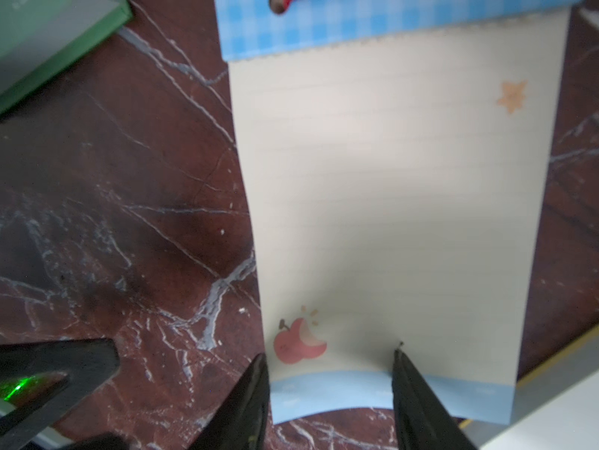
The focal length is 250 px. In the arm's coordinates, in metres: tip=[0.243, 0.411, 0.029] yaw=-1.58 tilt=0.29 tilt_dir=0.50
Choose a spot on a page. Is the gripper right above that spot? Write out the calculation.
Page: at (393, 135)
Where the gripper would land: (332, 356)
Error right in the image ≈ 0.019 m
Error up in the image ≈ 0.077 m
Image right, in the arm's axes = (cos(yaw), sin(yaw)) = (cos(-1.58), sin(-1.58)) = (-0.009, -1.000)
Image up, in the arm's axes = (-sin(yaw), cos(yaw)) = (1.000, -0.009)
Move = error right * image right + error up * image up = 0.019 * (-0.009, -1.000) + 0.077 * (1.000, -0.009) = (0.077, -0.020) m
Goal = tip + move = (0.243, 0.411) + (0.077, -0.020) = (0.320, 0.391) m
Distance to move = sqrt(0.077^2 + (-0.020)^2) = 0.080 m
Lined up (within 0.02 m)? 0.080 >= 0.02, so no
